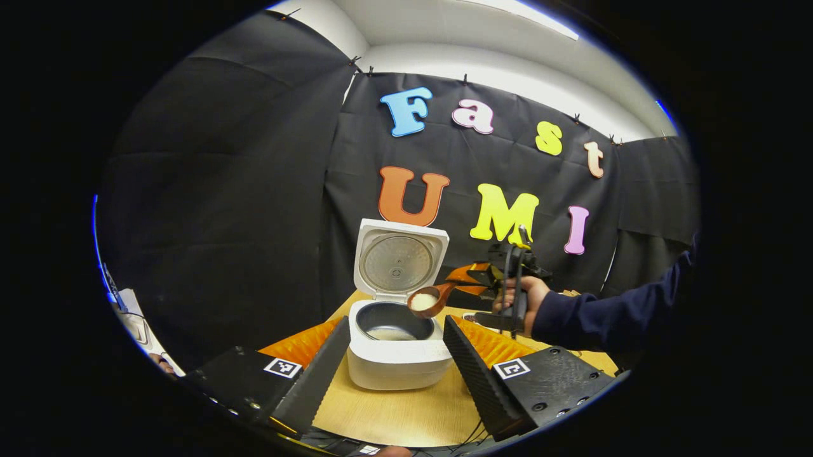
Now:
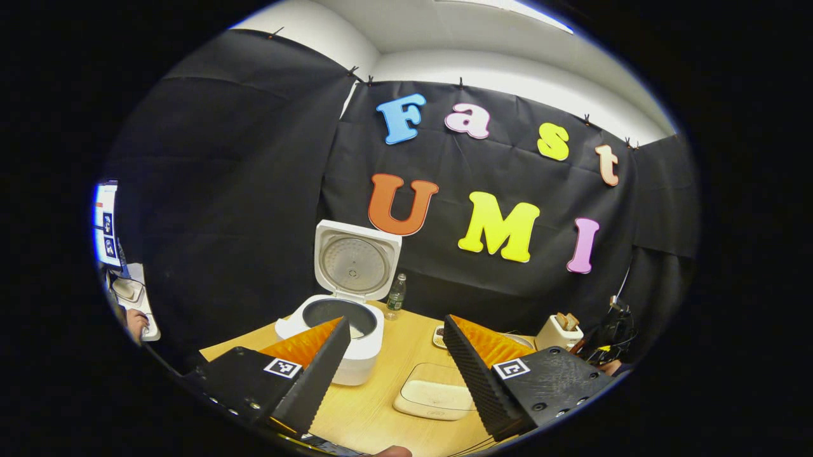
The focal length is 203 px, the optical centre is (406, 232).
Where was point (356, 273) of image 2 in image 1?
[400, 272]
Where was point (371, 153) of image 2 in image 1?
[377, 145]
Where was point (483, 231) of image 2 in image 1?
[492, 221]
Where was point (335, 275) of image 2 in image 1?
[375, 277]
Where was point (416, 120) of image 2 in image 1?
[423, 114]
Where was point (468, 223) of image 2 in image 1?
[478, 213]
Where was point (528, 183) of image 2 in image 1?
[528, 176]
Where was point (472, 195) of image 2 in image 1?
[480, 187]
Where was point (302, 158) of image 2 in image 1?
[304, 151]
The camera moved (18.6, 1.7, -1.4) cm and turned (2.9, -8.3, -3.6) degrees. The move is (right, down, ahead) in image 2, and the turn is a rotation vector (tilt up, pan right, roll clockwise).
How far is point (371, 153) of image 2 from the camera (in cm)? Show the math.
Same point in image 1: (377, 145)
Lens distortion: too large to triangulate
Estimated depth ≈ 89.3 cm
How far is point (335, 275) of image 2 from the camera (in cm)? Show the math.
Same point in image 1: (375, 277)
Lens distortion: too large to triangulate
Estimated depth ≈ 52.8 cm
